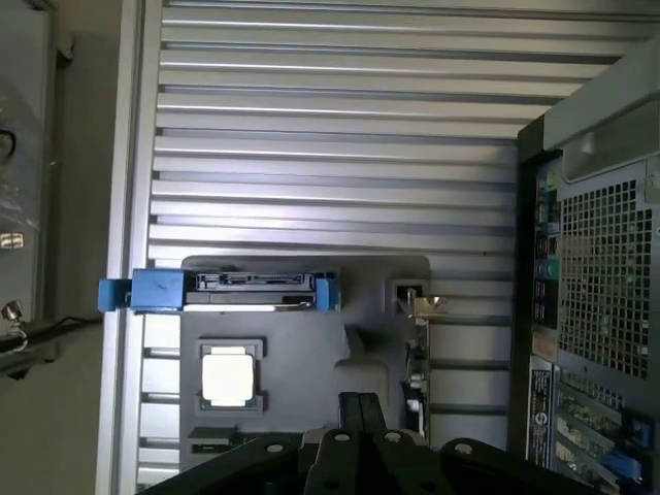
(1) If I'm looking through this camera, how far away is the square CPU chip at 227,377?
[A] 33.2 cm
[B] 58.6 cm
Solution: [A] 33.2 cm
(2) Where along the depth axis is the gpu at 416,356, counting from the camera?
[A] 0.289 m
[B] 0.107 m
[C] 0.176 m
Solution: [A] 0.289 m
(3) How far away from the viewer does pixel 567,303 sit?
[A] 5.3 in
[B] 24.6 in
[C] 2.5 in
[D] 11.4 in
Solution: [D] 11.4 in
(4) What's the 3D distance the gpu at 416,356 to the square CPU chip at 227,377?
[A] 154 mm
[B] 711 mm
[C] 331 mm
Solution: [A] 154 mm
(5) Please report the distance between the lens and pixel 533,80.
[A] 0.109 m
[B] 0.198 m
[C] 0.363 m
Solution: [C] 0.363 m
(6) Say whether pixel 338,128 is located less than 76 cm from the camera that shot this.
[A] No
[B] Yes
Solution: [B] Yes
